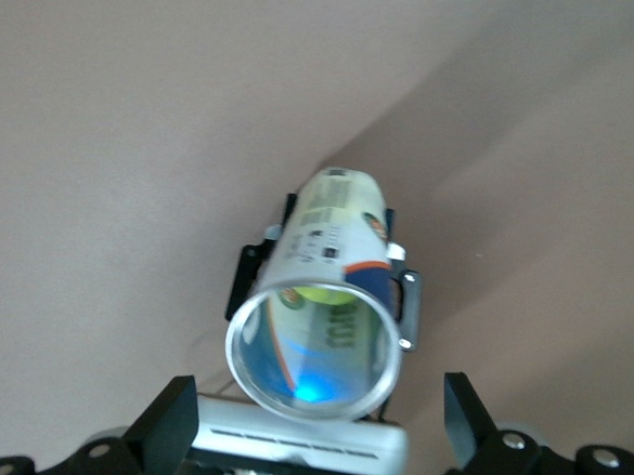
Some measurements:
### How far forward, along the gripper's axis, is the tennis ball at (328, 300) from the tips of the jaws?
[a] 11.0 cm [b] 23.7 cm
a

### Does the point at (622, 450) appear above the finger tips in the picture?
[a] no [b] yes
a

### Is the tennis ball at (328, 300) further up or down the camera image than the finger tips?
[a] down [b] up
b

